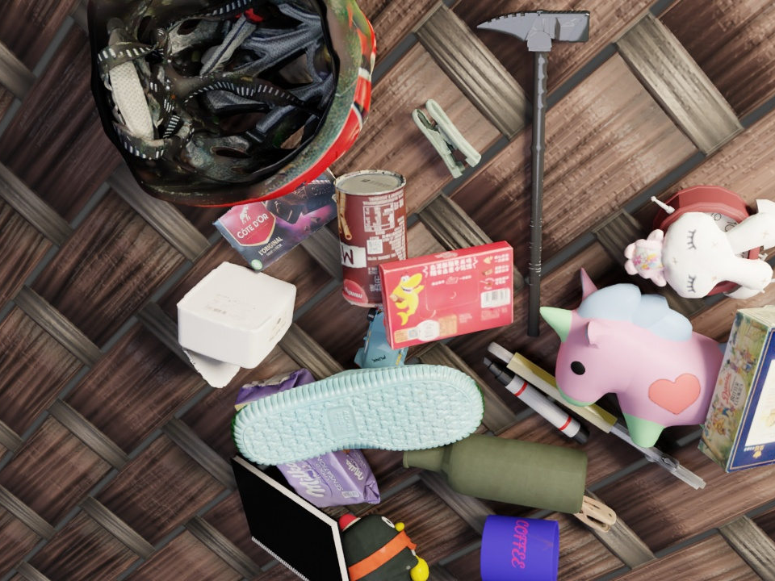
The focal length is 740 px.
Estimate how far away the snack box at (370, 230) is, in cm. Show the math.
Endpoints: (369, 170), (373, 308)
Actual span ~ 13.8 cm
Span in pixels = sqrt((373 - 369)**2 + (308 - 170)**2) = 138 px
Distance from the camera = focal length * actual span / span in pixels = 740 * 13.8 / 138 = 74.0 cm
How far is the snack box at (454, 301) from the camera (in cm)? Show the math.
Endpoints: (382, 307), (513, 281)
Actual span ~ 13.3 cm
Span in pixels = sqrt((513 - 382)**2 + (307 - 281)**2) = 134 px
Distance from the camera = focal length * actual span / span in pixels = 740 * 13.3 / 134 = 73.4 cm
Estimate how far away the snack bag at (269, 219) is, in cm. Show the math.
Endpoints: (233, 248), (334, 175)
Actual span ~ 13.1 cm
Span in pixels = sqrt((334 - 233)**2 + (248 - 175)**2) = 125 px
Distance from the camera = focal length * actual span / span in pixels = 740 * 13.1 / 125 = 77.6 cm
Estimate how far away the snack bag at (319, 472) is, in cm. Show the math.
Endpoints: (268, 378), (350, 504)
Actual span ~ 18.3 cm
Span in pixels = sqrt((350 - 268)**2 + (504 - 378)**2) = 150 px
Distance from the camera = focal length * actual span / span in pixels = 740 * 18.3 / 150 = 90.3 cm
